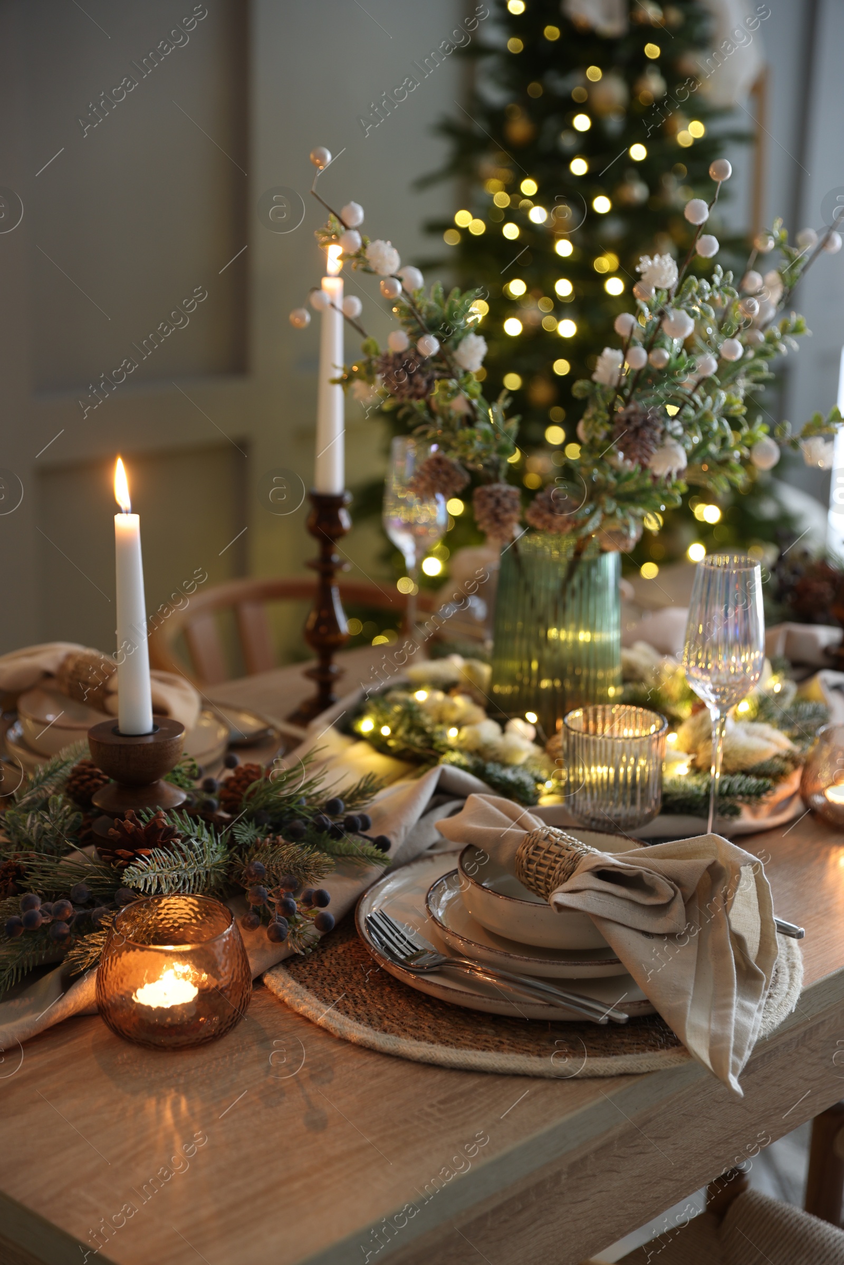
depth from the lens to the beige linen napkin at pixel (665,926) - 124 cm
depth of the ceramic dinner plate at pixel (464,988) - 124 cm
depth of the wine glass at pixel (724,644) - 142 cm
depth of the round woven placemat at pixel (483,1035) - 122 cm
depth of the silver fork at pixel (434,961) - 127 cm
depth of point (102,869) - 130 cm
